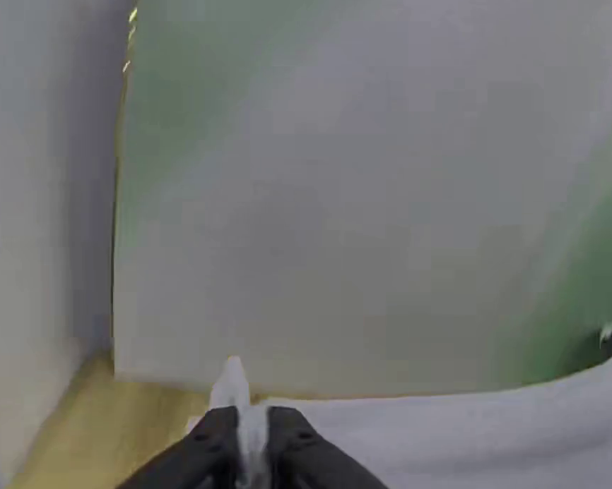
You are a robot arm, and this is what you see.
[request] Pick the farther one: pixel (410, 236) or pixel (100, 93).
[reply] pixel (410, 236)
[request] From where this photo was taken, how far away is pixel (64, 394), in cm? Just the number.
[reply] 50.7
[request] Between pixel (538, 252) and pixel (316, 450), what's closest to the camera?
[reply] pixel (316, 450)
